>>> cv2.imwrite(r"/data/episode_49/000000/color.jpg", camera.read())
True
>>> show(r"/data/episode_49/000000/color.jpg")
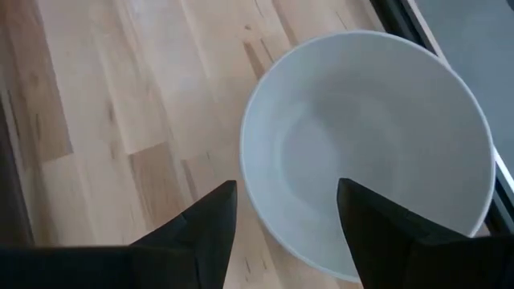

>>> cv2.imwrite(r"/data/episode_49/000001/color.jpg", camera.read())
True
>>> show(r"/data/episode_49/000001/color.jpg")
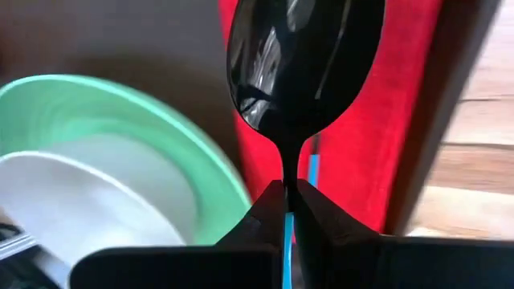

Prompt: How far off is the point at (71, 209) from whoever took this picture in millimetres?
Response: About 254 mm from the camera.

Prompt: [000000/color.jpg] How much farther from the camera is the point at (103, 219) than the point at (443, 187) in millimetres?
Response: Close to 30 mm.

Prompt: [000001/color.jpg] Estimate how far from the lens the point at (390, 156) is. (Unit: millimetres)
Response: Roughly 182 mm from the viewpoint.

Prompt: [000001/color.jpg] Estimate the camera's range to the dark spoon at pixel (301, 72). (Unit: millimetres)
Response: 90 mm or so.

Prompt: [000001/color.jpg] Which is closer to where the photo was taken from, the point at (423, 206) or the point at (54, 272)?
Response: The point at (423, 206), by the look of it.

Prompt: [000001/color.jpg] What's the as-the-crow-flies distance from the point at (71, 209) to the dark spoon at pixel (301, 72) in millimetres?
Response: My estimate is 275 mm.

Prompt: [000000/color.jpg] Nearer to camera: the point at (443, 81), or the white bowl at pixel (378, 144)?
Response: Going with the point at (443, 81).

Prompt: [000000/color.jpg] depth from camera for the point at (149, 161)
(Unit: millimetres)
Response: I'd estimate 232 mm.

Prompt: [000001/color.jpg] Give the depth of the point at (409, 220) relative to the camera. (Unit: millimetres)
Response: The camera is 207 mm from the point at (409, 220).

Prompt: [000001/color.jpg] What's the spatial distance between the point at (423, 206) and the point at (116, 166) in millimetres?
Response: Approximately 241 mm.

